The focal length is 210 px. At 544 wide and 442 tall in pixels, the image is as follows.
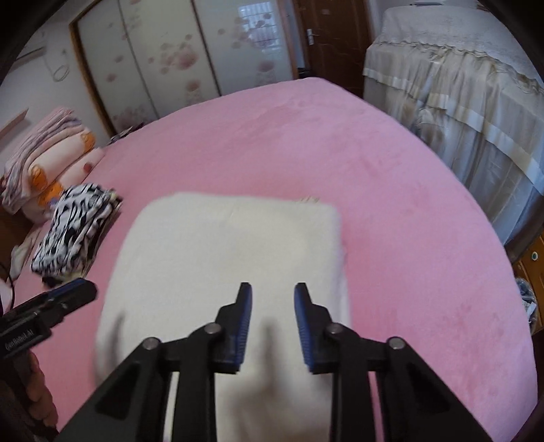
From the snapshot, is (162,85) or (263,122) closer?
(263,122)

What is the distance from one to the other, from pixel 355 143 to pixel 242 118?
0.45 meters

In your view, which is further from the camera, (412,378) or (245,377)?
(245,377)

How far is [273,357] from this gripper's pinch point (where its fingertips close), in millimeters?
60

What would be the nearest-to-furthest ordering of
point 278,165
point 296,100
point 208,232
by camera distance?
point 208,232, point 278,165, point 296,100

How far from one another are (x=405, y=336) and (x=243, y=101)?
3.428ft

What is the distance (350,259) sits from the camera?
0.738ft

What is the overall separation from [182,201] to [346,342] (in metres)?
0.28

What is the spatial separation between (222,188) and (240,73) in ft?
5.74

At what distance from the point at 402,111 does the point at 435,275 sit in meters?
1.12

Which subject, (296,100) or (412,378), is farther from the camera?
(296,100)

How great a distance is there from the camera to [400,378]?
45 mm

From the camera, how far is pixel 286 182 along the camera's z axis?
0.34 metres

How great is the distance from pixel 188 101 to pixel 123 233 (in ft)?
6.07

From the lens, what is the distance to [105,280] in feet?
0.96

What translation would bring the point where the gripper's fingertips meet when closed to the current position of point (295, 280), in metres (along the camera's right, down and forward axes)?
(0.019, 0.005, 0.049)

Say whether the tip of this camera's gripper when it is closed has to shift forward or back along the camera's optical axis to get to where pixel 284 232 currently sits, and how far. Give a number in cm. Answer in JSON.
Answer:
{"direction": "forward", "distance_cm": 8.8}

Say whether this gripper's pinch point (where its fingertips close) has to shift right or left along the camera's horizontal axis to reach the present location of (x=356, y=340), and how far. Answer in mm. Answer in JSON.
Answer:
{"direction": "right", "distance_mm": 31}

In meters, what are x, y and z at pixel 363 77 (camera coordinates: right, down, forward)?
(1.142, -1.953, 1.870)

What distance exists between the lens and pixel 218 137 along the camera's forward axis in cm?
56.9

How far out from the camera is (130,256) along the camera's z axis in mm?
218

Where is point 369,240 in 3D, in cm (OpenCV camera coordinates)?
(11.9, 0.9, 23.3)

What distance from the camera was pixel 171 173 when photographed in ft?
1.59

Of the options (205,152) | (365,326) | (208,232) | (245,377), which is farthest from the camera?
(205,152)

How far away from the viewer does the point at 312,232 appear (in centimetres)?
20.9

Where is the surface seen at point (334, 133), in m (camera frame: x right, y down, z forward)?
(0.142, -0.228, 0.421)

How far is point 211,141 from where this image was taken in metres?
0.56
